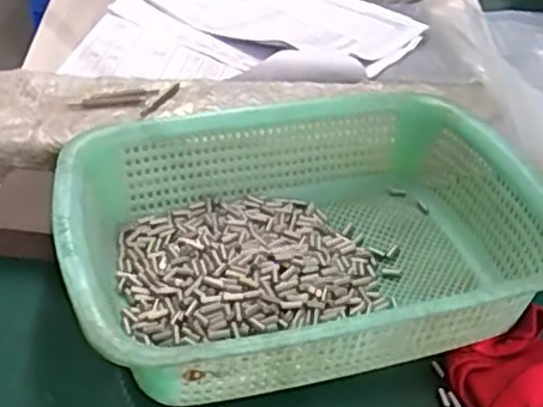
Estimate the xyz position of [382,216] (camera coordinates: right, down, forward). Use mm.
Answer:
(85, 10, 546)

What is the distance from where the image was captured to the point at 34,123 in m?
0.555

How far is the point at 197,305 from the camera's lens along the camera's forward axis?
17.07 inches

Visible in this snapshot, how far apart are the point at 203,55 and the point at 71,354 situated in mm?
418

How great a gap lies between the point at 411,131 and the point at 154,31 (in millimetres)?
360

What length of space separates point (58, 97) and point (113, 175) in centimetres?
12.4

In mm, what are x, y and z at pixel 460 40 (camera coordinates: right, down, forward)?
(227, -195, 860)

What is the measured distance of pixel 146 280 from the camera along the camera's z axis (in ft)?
1.527

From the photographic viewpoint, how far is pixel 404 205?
555 millimetres

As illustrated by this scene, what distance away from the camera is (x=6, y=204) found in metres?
0.543

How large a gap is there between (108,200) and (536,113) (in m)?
0.465

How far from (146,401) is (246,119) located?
213 millimetres

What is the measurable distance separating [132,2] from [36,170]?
1.168 ft

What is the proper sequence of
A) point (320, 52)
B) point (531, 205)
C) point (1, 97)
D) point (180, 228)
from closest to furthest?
point (531, 205)
point (180, 228)
point (1, 97)
point (320, 52)

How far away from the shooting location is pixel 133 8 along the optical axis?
32.33 inches

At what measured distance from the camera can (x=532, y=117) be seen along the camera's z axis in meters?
0.743

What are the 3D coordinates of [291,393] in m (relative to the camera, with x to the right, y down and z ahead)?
(0.012, 0.110, 0.413)

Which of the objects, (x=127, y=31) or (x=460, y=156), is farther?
(x=127, y=31)

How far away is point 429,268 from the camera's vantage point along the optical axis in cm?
50.5

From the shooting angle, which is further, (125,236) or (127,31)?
(127,31)

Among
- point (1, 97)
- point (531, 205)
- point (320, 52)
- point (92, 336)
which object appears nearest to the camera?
point (92, 336)

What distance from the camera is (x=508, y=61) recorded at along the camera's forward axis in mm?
820

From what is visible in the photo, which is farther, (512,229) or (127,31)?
(127,31)
